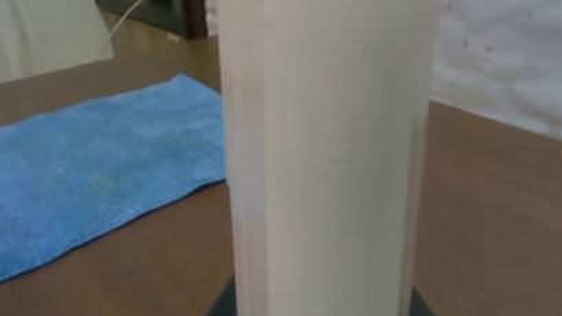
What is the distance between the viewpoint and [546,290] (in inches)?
10.86

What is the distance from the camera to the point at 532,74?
44.3cm

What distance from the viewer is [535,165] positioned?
1.313 feet

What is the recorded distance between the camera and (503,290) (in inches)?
11.01

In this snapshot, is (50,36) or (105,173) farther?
(50,36)

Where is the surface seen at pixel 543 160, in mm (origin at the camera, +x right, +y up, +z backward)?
(249, -2, -408)

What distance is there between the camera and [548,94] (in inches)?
17.13

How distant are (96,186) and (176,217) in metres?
0.100

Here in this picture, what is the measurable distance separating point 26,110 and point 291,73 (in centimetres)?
66.1

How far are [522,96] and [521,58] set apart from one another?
41 mm

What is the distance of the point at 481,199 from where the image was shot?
364 millimetres

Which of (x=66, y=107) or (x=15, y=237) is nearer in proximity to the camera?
(x=15, y=237)

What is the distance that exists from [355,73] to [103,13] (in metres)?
1.568

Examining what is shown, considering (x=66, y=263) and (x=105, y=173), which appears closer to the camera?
(x=66, y=263)

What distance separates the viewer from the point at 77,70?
2.489 feet

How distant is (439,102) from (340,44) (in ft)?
1.746

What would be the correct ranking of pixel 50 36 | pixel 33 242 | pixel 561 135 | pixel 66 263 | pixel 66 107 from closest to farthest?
pixel 66 263, pixel 33 242, pixel 561 135, pixel 66 107, pixel 50 36

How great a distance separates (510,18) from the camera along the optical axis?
444mm

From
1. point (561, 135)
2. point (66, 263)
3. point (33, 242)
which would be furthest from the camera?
point (561, 135)

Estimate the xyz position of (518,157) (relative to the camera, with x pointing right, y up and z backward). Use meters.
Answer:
(0.228, 0.001, -0.414)

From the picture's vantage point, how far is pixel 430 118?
505mm

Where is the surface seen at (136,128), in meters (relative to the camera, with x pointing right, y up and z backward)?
(-0.166, 0.035, -0.538)

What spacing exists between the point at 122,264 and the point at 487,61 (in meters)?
0.413
